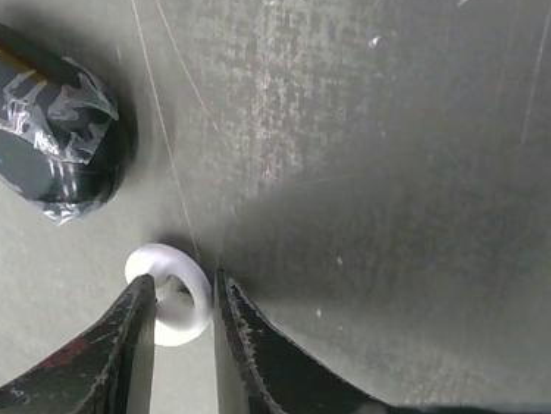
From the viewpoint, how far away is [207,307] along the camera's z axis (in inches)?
5.98

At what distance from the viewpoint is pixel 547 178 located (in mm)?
102

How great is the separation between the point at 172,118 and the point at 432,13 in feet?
0.209

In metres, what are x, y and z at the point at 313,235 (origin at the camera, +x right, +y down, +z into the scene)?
(0.008, 0.006, 0.131)

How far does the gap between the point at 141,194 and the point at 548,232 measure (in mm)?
96

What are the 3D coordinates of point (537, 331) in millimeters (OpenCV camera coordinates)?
(49, 23, 114)

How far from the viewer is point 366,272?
12.8cm

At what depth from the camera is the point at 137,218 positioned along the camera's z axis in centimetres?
15.8

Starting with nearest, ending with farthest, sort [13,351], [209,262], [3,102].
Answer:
[3,102], [209,262], [13,351]

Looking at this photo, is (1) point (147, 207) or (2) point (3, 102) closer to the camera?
(2) point (3, 102)

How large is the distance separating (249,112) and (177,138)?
23 millimetres

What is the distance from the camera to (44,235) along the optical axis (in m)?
0.185

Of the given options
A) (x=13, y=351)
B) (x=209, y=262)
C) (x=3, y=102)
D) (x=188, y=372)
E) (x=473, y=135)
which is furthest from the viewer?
(x=13, y=351)

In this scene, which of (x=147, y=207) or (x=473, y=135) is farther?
(x=147, y=207)

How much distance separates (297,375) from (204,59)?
0.072 m

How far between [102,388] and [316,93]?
69 mm

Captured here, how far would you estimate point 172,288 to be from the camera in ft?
0.504

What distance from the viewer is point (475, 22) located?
97mm

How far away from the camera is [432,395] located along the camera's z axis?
0.429ft

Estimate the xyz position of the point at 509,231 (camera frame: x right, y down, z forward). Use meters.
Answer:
(0.042, 0.004, 0.109)

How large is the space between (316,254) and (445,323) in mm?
30

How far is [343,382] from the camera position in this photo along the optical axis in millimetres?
82

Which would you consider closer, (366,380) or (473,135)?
(473,135)
